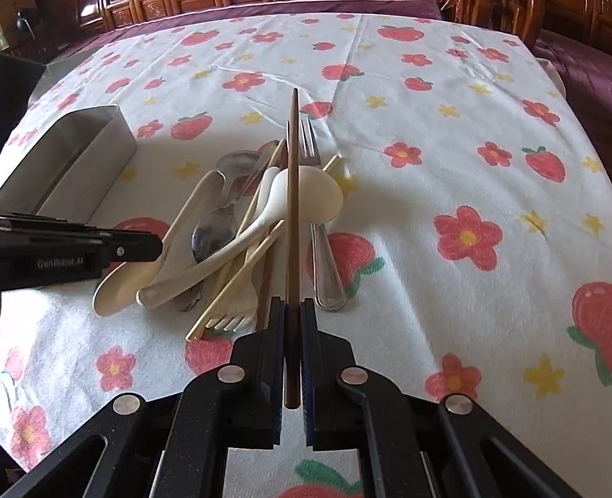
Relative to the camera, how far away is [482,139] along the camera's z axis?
28.9 cm

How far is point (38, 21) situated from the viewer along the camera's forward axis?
1.08m

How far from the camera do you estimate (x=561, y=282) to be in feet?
0.64

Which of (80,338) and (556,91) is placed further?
(556,91)

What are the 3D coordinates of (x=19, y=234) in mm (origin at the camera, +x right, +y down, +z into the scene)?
(-118, -4, 101)

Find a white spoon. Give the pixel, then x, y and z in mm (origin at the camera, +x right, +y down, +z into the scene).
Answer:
(184,222), at (-92, -19, 243)

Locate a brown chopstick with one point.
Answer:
[292,197]

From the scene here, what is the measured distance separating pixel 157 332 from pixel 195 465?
176 millimetres

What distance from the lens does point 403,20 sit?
1.661ft

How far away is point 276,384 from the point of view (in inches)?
3.26

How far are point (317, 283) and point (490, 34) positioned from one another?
0.60 meters

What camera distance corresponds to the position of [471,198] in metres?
0.25

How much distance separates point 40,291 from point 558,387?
413 millimetres

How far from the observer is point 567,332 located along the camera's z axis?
6.90 inches

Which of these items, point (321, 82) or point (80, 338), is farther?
point (321, 82)

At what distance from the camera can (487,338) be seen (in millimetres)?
185

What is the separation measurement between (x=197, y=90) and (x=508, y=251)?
40.9cm

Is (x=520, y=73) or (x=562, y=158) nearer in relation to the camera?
(x=562, y=158)

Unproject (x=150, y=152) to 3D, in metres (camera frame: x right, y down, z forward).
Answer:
(-0.168, -0.103, 0.326)
